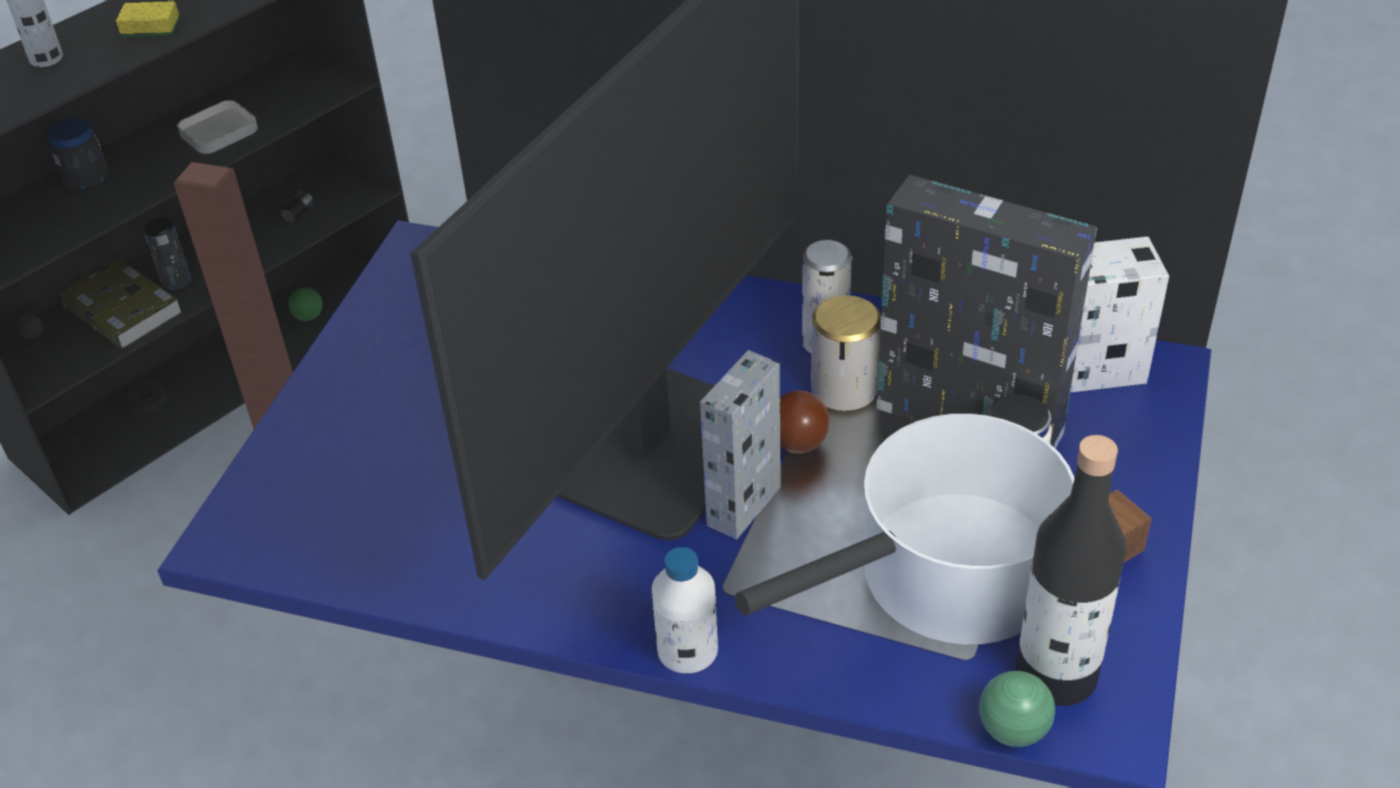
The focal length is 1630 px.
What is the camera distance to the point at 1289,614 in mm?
2671

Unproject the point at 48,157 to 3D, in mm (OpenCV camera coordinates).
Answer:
(-1129, -410, 2823)

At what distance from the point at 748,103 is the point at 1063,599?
0.594 m

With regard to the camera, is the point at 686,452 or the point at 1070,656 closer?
the point at 1070,656

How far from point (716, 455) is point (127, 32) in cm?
158.4

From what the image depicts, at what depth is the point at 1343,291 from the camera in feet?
10.643

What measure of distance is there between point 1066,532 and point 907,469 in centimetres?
29.7

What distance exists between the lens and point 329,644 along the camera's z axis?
106.50 inches

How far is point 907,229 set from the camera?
5.260 ft

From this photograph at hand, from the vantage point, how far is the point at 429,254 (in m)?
1.238

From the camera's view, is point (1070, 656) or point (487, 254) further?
point (1070, 656)

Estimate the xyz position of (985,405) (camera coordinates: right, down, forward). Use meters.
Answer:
(0.299, 0.012, 1.704)

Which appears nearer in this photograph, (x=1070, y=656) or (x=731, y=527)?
(x=1070, y=656)

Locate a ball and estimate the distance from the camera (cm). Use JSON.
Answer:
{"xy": [802, 421], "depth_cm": 169.9}

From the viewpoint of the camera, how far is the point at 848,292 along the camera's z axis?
180.3 cm

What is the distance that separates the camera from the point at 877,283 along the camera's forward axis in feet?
7.202

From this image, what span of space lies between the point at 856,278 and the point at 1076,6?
0.506 metres

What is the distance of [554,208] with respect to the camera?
4.523 feet
